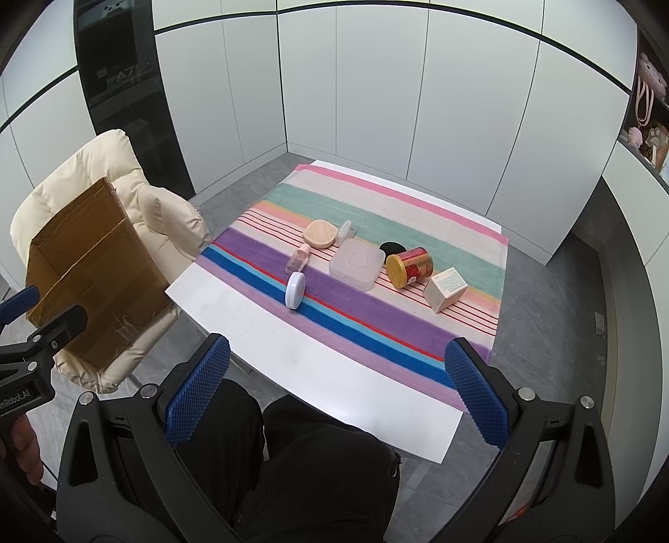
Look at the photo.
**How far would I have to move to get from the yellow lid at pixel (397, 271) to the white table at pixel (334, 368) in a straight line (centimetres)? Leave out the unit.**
17.9

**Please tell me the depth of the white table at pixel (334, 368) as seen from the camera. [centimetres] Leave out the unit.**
34.3

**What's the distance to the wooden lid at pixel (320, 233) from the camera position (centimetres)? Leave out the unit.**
49.0

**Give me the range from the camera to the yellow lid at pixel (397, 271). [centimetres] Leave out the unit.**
40.6

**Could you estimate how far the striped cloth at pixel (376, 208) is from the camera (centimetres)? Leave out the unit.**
56.7

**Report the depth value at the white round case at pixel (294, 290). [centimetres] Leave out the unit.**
36.5

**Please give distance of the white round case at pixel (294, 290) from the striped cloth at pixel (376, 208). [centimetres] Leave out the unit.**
29.9

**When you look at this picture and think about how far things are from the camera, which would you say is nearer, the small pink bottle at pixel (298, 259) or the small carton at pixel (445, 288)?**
small carton

